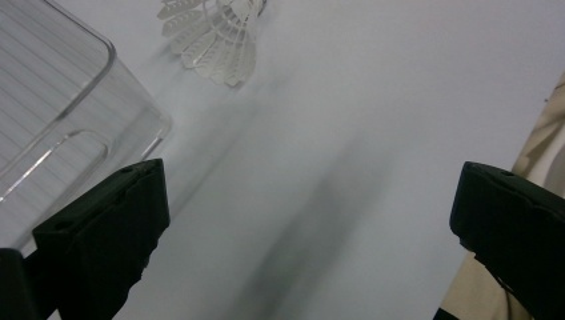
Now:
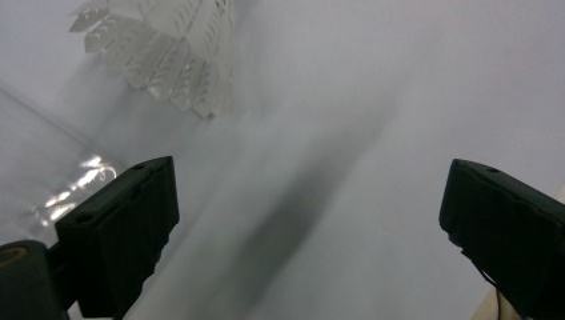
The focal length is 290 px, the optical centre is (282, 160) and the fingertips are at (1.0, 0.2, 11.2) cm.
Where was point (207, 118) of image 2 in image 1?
[235, 86]
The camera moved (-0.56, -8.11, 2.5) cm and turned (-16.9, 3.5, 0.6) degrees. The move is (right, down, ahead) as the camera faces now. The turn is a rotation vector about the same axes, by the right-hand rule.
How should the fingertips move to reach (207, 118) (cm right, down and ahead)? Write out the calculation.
Same point in image 1: (235, 86)
Lens distortion: small
With the camera's turn undone = (235, 86) rotated by (16.9, -3.5, -0.6) degrees = (208, -17)
Shift in y = -17 − 118 = -135 px
Pixels from centre = -17 − 160 = -177 px
Depth = (focal length × move down − pixels from centre × move ahead) / shift = (290 × (-8.11) − (-177) × 2.5) / (-135) = (-2351.9 − (-442.5)) / (-135) = -1909.4 / (-135) = 14.1 cm
Right of the camera = (x − centre x) × depth / focal length = (207 − 282) × 14.1 / 290 = -3.6 cm
Down from the camera = (y − centre y) × depth / focal length = (118 − 160) × 14.1 / 290 = -2.0 cm
From the fingertips = (right, down, depth) − fingertips = (-3.6, -2.0, 14.1) − (1.0, 0.2, 11.2) = (-4.6, -2.2, 2.9) cm
Would closing now pinch that exact spot? no
